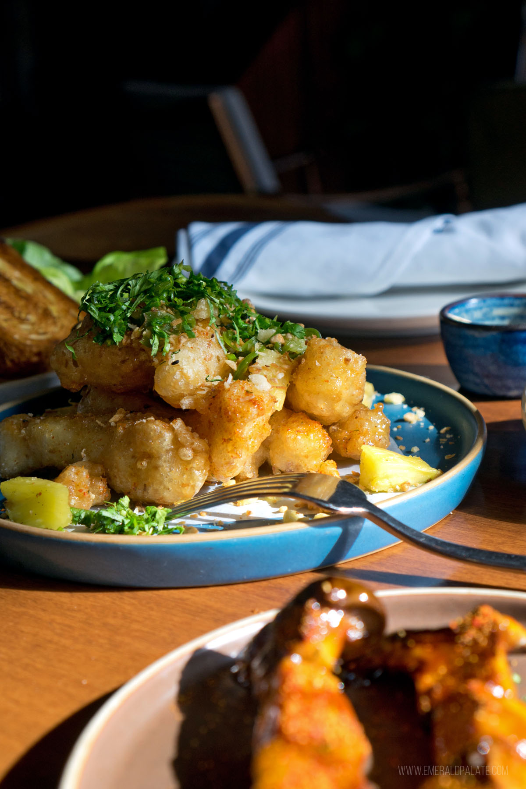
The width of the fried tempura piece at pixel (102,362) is 1.1 inches.
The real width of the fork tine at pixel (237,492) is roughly 0.2 inches.
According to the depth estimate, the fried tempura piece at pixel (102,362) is 17.3 inches from the camera.
